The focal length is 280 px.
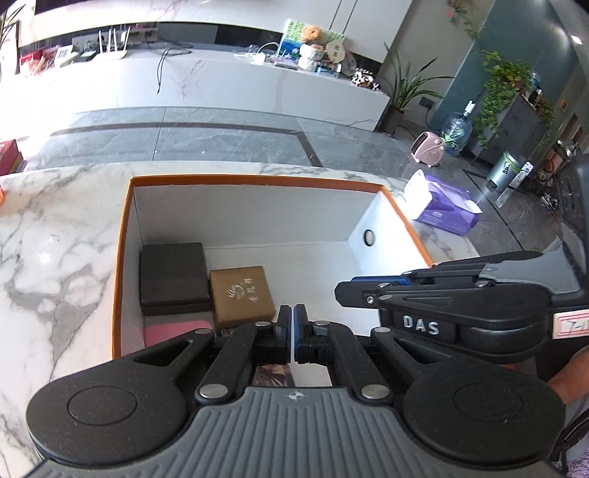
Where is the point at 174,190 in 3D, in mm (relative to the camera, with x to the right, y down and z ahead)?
(-119, -55, 250)

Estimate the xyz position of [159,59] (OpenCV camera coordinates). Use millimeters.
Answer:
(-714, -987, 1071)

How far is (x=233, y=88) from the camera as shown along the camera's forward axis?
1361 mm

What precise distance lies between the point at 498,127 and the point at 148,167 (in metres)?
2.925

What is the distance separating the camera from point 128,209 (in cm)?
21.1

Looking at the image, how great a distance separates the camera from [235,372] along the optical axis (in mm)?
67

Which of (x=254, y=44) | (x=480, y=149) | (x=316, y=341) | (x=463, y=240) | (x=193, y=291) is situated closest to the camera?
(x=316, y=341)

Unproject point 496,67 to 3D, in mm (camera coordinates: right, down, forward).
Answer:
(1792, -1581, 1532)

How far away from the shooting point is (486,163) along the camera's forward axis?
2.416 m

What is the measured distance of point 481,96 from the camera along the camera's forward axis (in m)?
1.953

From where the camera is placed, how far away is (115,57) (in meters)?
0.971

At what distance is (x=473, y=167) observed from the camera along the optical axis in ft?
7.675

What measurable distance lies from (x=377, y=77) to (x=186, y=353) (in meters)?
2.177

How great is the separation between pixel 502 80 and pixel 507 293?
2.880 metres

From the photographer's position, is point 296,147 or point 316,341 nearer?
point 316,341

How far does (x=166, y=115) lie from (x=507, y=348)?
1.602 metres

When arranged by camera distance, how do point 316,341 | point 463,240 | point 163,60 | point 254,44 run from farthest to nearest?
1. point 254,44
2. point 163,60
3. point 463,240
4. point 316,341

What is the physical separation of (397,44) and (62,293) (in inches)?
88.88

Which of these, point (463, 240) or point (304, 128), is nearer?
point (463, 240)

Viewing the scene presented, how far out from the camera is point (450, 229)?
0.533 meters

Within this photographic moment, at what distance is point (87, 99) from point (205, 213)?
5.091 feet

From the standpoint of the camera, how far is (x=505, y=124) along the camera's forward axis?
6.329 ft

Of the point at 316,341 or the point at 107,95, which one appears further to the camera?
the point at 107,95
